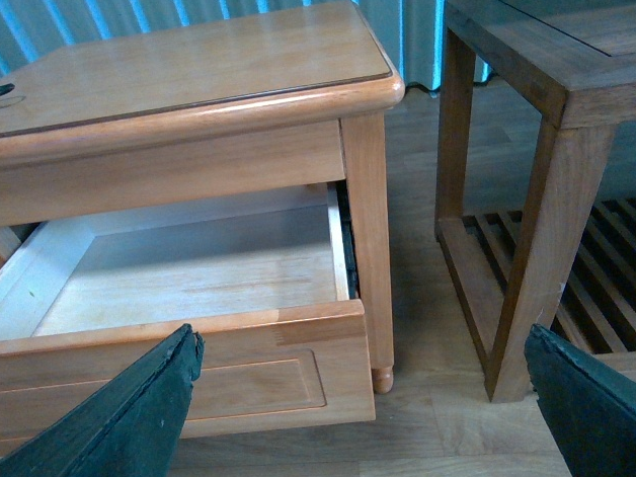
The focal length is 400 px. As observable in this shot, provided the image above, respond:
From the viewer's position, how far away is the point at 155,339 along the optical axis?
26.7cm

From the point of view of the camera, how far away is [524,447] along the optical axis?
0.55 meters

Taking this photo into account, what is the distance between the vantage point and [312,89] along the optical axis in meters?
0.32

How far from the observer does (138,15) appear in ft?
4.55

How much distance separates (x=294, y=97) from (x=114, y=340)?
221mm

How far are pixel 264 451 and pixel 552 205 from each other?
1.673 ft

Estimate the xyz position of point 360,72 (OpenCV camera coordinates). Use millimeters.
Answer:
(34, -136, 330)

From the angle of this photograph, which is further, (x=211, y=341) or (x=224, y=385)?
(x=224, y=385)

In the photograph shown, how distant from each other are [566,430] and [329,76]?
30.6 centimetres

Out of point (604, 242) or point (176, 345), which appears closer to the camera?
point (176, 345)

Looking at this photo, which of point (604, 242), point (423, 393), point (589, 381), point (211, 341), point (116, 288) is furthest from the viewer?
point (604, 242)

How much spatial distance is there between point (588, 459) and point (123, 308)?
457 millimetres

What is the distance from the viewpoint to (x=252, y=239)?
1.656 feet

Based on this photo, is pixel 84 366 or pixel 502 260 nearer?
pixel 84 366

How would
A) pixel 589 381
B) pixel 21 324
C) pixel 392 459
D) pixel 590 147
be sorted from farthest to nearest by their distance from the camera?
pixel 392 459, pixel 21 324, pixel 590 147, pixel 589 381

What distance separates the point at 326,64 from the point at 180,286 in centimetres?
28.4

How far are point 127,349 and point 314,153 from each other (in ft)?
0.70

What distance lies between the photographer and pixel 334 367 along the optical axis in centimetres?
29.1

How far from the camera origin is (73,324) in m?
0.43

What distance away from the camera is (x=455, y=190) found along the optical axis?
0.81 m

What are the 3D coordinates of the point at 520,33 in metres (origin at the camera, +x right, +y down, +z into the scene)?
(0.219, -0.222, 0.435)

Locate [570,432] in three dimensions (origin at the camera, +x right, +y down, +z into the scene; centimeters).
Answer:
(5.3, 4.1, 8.3)

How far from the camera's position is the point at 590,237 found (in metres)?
0.75
